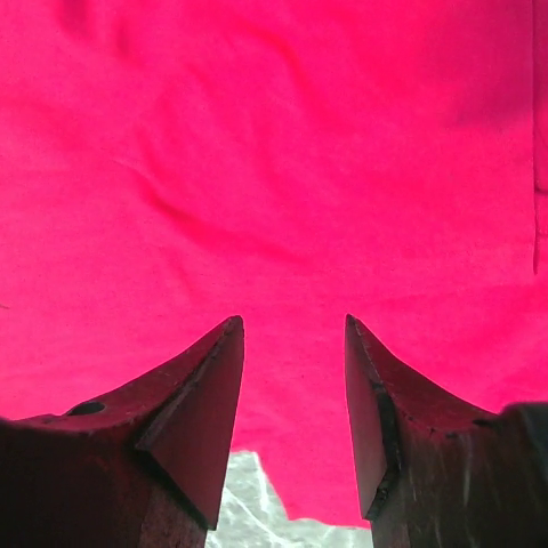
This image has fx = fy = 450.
Distance from the claw tips to the red cloth at <160, 168> is estimated at 12.9cm.
